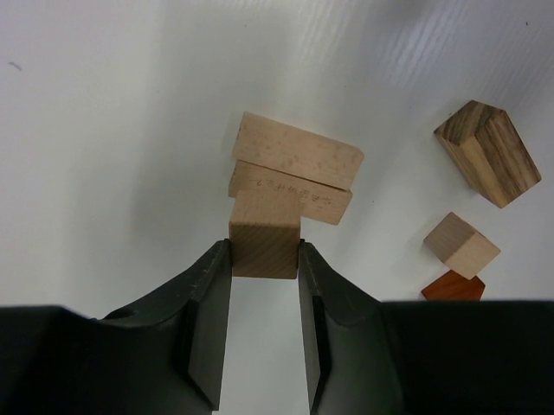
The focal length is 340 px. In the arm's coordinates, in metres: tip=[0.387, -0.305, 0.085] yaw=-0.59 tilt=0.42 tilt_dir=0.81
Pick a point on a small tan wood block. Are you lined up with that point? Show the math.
Small tan wood block: at (263, 234)
Going straight down, the gripper lands at: (264, 250)
Gap right in the picture ≈ -0.001 m
Gap up in the picture ≈ 0.010 m
Picture right, in the arm's axes = (cos(yaw), sin(yaw)) = (cos(-0.59), sin(-0.59)) = (0.831, -0.556)
Picture up, in the arm's axes = (-sin(yaw), cos(yaw)) = (0.556, 0.831)
Move = gap right × picture right + gap up × picture up = -0.001 × (0.831, -0.556) + 0.010 × (0.556, 0.831) = (0.005, 0.009) m
Target = tip + move = (0.387, -0.305) + (0.005, 0.009) = (0.392, -0.296) m
Distance to move = √(0.005² + 0.009²) = 0.010 m
Lined up (within 0.02 m)? 0.010 < 0.02, so yes
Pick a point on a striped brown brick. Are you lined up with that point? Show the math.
Striped brown brick: at (488, 154)
Going straight down, the gripper lands at: (264, 250)
Gap right in the picture ≈ 0.131 m
Gap up in the picture ≈ 0.023 m
Picture right, in the arm's axes = (cos(yaw), sin(yaw)) = (cos(-0.59), sin(-0.59)) = (0.831, -0.556)
Picture up, in the arm's axes = (-sin(yaw), cos(yaw)) = (0.556, 0.831)
Move = gap right × picture right + gap up × picture up = 0.131 × (0.831, -0.556) + 0.023 × (0.556, 0.831) = (0.122, -0.054) m
Target = tip + move = (0.387, -0.305) + (0.122, -0.054) = (0.509, -0.359) m
Distance to move = √(0.122² + (-0.054)²) = 0.133 m
Lined up (within 0.02 m)? 0.133 ≥ 0.02, so no
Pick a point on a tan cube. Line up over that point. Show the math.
Tan cube: at (460, 245)
Going straight down, the gripper lands at: (264, 250)
Gap right in the picture ≈ 0.132 m
Gap up in the picture ≈ -0.041 m
Picture right, in the arm's axes = (cos(yaw), sin(yaw)) = (cos(-0.59), sin(-0.59)) = (0.831, -0.556)
Picture up, in the arm's axes = (-sin(yaw), cos(yaw)) = (0.556, 0.831)
Move = gap right × picture right + gap up × picture up = 0.132 × (0.831, -0.556) + (-0.041) × (0.556, 0.831) = (0.087, -0.107) m
Target = tip + move = (0.387, -0.305) + (0.087, -0.107) = (0.474, -0.412) m
Distance to move = √(0.087² + (-0.107)²) = 0.138 m
Lined up before moving (within 0.02 m)? 0.138 ≥ 0.02, so no
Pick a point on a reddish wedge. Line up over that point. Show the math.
Reddish wedge: at (453, 286)
Going straight down, the gripper lands at: (264, 250)
Gap right in the picture ≈ 0.147 m
Gap up in the picture ≈ -0.090 m
Picture right, in the arm's axes = (cos(yaw), sin(yaw)) = (cos(-0.59), sin(-0.59)) = (0.831, -0.556)
Picture up, in the arm's axes = (-sin(yaw), cos(yaw)) = (0.556, 0.831)
Move = gap right × picture right + gap up × picture up = 0.147 × (0.831, -0.556) + (-0.090) × (0.556, 0.831) = (0.072, -0.157) m
Target = tip + move = (0.387, -0.305) + (0.072, -0.157) = (0.459, -0.462) m
Distance to move = √(0.072² + (-0.157)²) = 0.173 m
Lined up before moving (within 0.02 m)? 0.173 ≥ 0.02, so no
